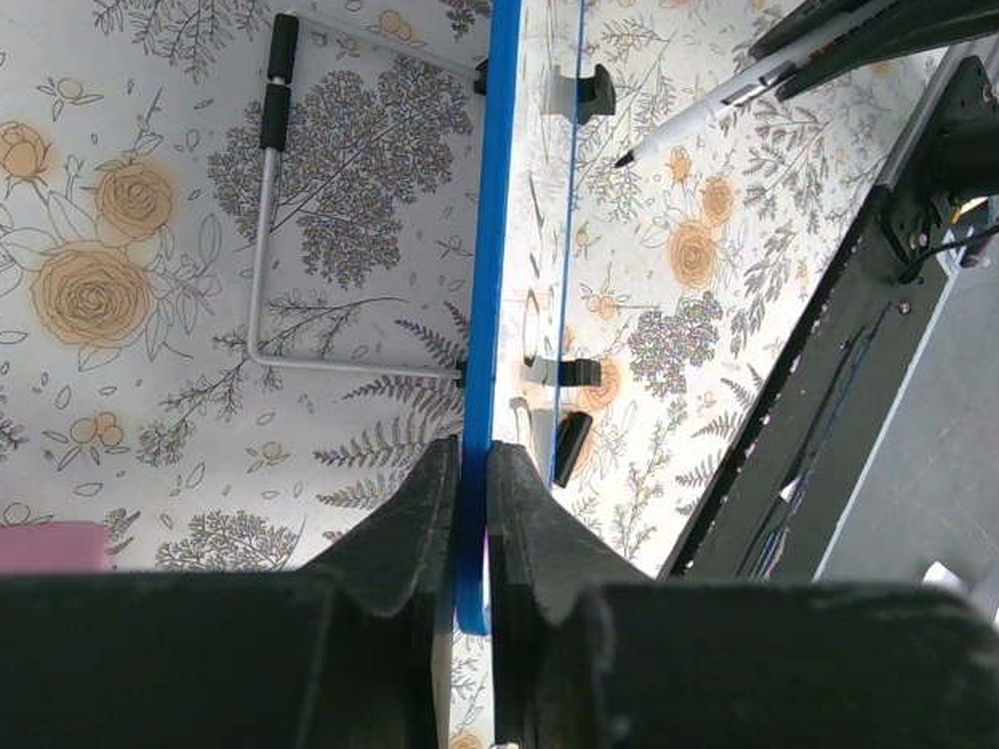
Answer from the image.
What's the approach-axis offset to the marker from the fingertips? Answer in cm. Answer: 13.4 centimetres
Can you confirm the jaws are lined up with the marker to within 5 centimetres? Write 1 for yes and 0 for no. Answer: 0
